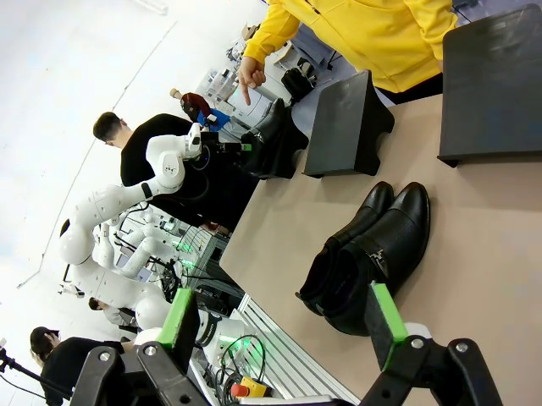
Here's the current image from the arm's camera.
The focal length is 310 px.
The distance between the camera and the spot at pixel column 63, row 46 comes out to 3.47 m.
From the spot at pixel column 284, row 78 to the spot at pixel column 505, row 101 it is 4.18 m.
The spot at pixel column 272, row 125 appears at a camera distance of 0.98 m.
